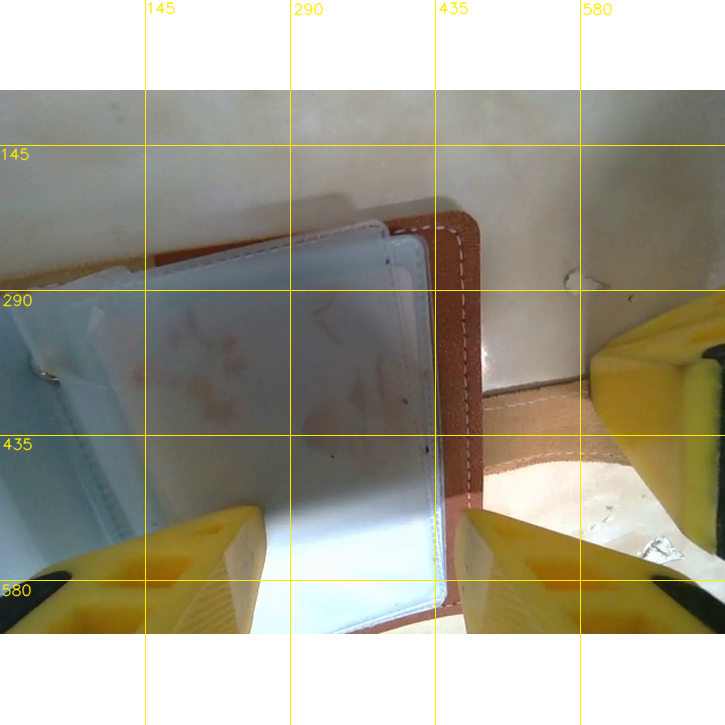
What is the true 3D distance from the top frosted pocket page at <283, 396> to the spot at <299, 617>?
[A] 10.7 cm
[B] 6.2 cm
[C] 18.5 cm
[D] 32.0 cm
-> B
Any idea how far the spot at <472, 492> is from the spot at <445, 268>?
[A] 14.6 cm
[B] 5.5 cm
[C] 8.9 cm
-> B
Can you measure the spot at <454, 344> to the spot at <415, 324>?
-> 1.0 cm.
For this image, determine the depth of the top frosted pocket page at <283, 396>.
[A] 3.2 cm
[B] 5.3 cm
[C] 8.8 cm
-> C
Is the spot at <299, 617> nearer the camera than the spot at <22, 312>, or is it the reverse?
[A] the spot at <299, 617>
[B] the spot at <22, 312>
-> B
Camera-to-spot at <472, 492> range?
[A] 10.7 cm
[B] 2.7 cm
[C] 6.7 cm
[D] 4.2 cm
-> A
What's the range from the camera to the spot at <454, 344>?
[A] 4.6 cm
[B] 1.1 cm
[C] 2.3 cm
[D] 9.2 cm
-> D
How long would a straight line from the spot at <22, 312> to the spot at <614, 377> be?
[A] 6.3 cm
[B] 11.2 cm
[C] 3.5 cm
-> B
